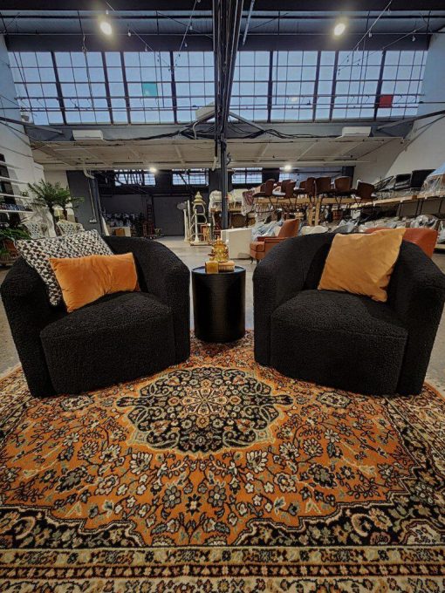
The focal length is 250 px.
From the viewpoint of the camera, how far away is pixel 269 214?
8.84 m

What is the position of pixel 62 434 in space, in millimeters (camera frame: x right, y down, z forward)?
(-726, 627, 1119)

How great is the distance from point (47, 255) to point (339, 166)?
513 inches

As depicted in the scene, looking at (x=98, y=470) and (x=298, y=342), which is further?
(x=298, y=342)

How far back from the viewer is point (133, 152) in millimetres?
8906

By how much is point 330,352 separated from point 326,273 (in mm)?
673

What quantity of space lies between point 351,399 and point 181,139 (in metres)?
8.79

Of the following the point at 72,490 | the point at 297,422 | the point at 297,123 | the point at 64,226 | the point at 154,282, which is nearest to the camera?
the point at 72,490

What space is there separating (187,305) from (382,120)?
1031 centimetres

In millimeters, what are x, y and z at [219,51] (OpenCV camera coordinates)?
(-48, -3837, 3867)

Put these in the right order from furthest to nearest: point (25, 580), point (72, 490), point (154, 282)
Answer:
point (154, 282), point (72, 490), point (25, 580)

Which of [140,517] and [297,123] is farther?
[297,123]

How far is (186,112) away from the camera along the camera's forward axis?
26.6 feet

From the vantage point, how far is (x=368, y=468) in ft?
3.09

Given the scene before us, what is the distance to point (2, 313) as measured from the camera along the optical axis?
109 inches

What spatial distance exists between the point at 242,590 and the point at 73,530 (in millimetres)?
530

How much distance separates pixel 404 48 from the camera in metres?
7.74

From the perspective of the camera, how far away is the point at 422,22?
716 centimetres

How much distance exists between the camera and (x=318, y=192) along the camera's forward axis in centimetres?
521

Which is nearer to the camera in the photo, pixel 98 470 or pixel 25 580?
pixel 25 580

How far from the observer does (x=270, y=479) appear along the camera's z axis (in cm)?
90

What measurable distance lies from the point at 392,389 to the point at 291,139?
28.8 ft

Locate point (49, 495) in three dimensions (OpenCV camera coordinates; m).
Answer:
(-0.61, 0.70, 0.87)
